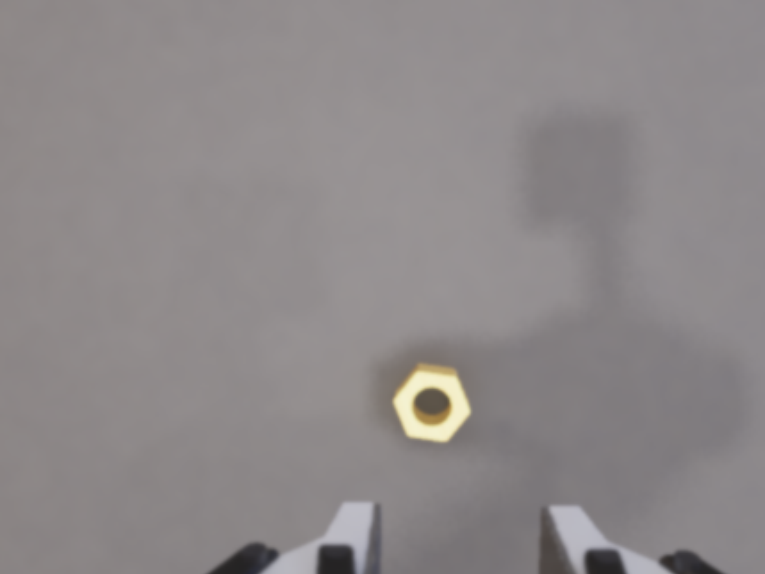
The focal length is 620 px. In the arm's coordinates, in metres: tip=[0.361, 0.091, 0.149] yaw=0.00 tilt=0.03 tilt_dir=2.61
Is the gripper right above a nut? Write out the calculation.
Nut: at (421, 419)
Going straight down, the gripper lands at: (448, 392)
Offset right in the image ≈ -0.010 m
Offset up in the image ≈ -0.009 m
Image right, in the arm's axes = (cos(yaw), sin(yaw)) = (cos(0.00), sin(0.00)) = (1.000, 0.000)
Image up, in the arm's axes = (-sin(yaw), cos(yaw)) = (0.000, 1.000)
Move = offset right × image right + offset up × image up = -0.010 × (1.000, 0.000) + (-0.009) × (0.000, 1.000) = (-0.010, -0.009) m
Goal = tip + move = (0.361, 0.091) + (-0.010, -0.009) = (0.351, 0.082) m
Distance to move = √((-0.010)² + (-0.009)²) = 0.013 m
Lined up (within 0.02 m)? 0.013 < 0.02, so yes
